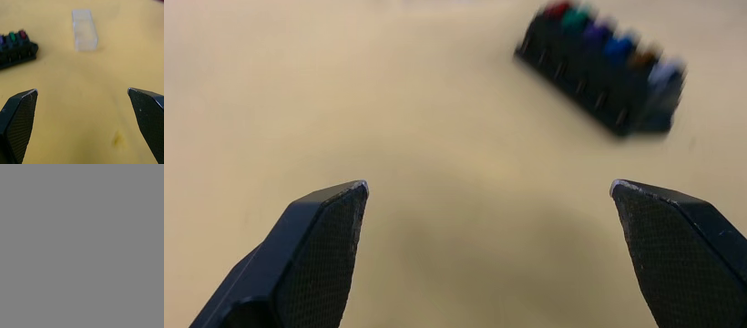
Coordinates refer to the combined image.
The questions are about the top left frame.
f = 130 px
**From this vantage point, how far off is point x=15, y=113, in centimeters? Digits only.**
6.1

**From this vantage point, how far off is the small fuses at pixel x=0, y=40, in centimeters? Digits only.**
18.3

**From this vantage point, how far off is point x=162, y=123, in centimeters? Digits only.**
6.9

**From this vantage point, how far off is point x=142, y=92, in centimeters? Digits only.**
8.9

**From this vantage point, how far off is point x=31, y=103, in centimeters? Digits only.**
8.8

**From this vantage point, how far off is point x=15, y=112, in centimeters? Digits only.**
6.2

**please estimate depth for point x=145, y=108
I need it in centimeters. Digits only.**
8.5

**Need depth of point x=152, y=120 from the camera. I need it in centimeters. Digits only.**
7.7

